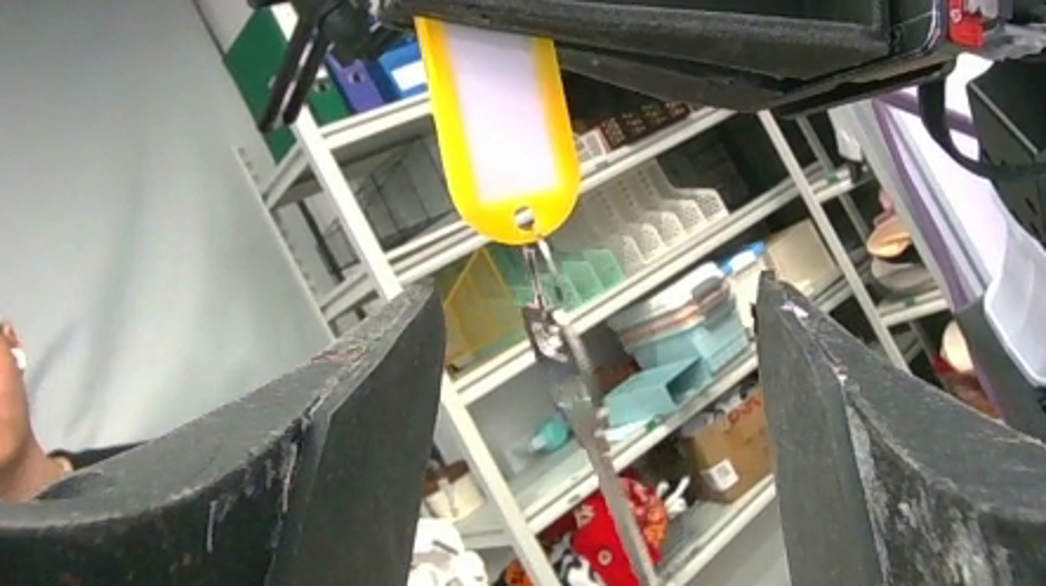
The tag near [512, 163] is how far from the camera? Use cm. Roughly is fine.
14 centimetres
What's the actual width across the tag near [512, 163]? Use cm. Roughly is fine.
2 centimetres
